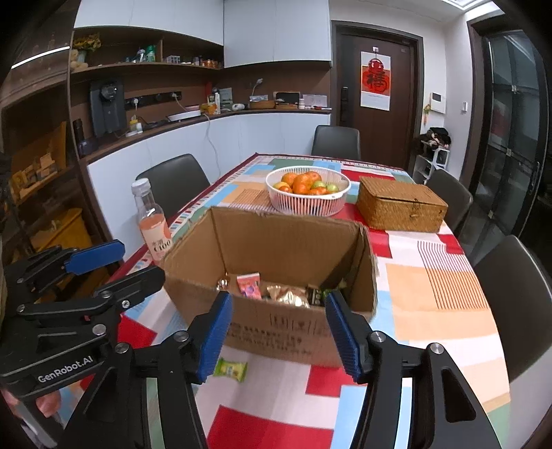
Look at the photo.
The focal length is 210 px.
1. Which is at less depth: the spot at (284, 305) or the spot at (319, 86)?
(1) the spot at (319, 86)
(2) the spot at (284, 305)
(2) the spot at (284, 305)
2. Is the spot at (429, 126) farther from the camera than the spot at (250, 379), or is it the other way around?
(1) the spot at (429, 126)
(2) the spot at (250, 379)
(1) the spot at (429, 126)
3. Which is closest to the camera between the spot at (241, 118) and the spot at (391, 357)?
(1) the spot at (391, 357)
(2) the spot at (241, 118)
(1) the spot at (391, 357)
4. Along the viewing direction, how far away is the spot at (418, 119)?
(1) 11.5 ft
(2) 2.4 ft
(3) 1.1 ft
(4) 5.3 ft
(4) 5.3 ft
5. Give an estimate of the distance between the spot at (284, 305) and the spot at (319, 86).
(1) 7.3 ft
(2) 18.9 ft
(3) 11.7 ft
(1) 7.3 ft
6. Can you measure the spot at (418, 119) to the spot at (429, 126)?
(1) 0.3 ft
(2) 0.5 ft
(2) 0.5 ft
